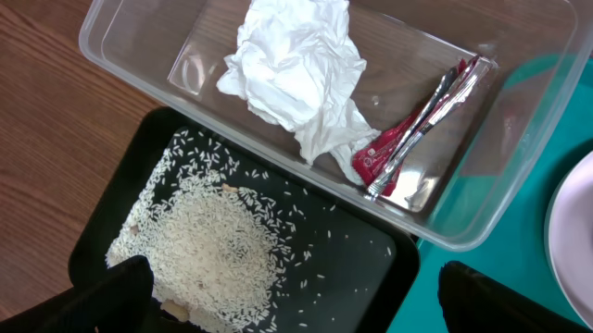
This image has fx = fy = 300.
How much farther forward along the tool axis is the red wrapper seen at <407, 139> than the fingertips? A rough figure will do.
About 16 centimetres
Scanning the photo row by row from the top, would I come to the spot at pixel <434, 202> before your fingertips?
Yes
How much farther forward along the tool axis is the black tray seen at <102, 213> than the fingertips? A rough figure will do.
About 16 centimetres
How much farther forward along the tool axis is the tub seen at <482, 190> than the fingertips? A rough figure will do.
About 10 centimetres
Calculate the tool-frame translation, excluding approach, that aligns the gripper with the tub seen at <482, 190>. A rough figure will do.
13 centimetres right, 3 centimetres down
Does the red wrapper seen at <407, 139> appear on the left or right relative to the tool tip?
Right
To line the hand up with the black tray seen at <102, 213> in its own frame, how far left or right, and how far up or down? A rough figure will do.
19 centimetres left, 9 centimetres down
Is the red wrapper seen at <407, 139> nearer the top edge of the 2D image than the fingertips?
Yes
